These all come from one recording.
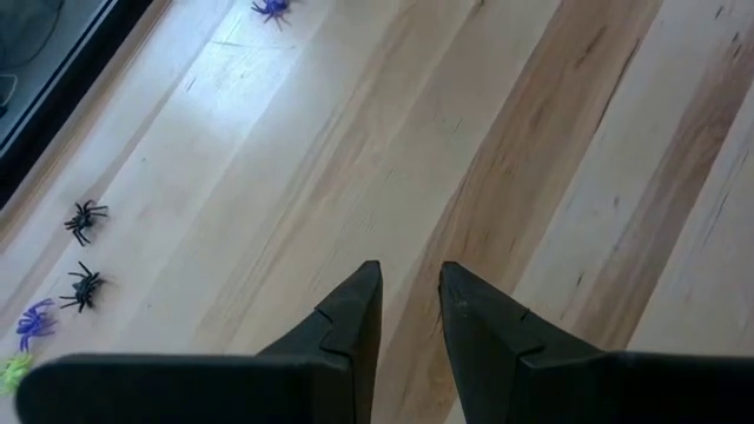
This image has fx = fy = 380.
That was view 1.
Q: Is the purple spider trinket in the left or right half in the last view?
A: left
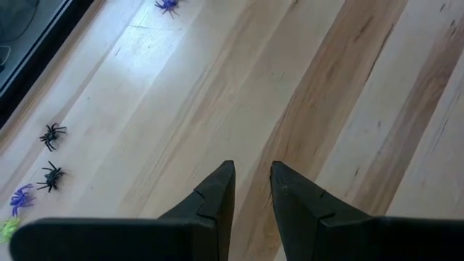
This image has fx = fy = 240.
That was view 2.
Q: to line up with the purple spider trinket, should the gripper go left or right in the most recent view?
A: left
